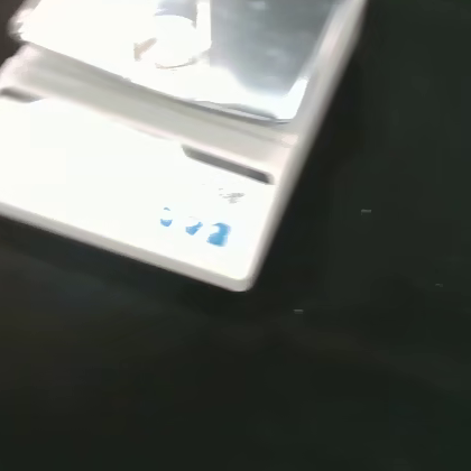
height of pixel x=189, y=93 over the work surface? about 7.1 centimetres
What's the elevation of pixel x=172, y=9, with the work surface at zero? about 7.1 centimetres
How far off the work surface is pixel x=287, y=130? about 6.5 centimetres
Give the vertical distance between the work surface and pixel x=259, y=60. about 7.1 centimetres
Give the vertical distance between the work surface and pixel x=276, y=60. about 7.1 centimetres
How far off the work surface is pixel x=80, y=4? about 7.5 centimetres
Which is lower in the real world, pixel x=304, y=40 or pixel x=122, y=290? pixel x=122, y=290
